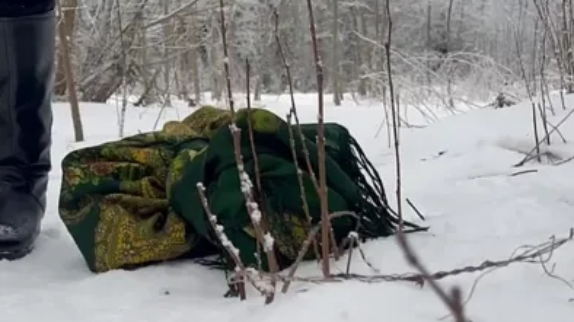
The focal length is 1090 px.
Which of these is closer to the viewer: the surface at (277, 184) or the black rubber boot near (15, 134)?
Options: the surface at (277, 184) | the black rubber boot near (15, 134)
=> the surface at (277, 184)
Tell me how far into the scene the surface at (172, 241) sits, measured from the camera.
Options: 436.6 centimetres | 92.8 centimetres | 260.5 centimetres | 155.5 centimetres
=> 155.5 centimetres
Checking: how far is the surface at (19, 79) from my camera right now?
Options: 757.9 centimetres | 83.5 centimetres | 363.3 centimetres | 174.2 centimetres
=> 174.2 centimetres
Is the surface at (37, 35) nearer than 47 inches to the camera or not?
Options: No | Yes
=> No
